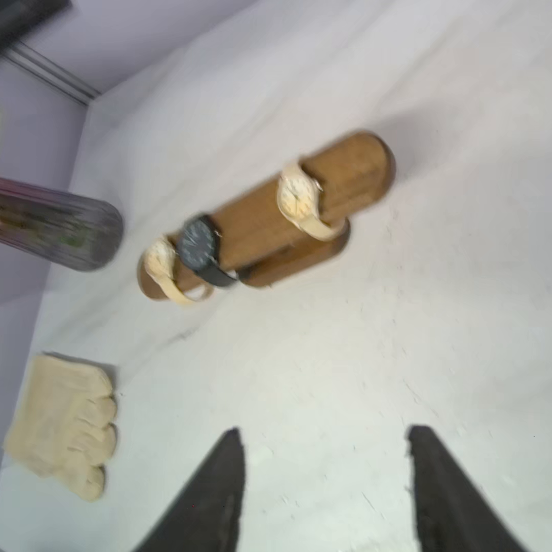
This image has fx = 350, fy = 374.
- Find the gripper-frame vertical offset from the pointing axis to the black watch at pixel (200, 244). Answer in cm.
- 3.8 centimetres down
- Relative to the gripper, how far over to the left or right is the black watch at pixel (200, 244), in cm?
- 10.7 centimetres left
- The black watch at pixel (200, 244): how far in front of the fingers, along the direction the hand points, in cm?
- ~19.7 centimetres
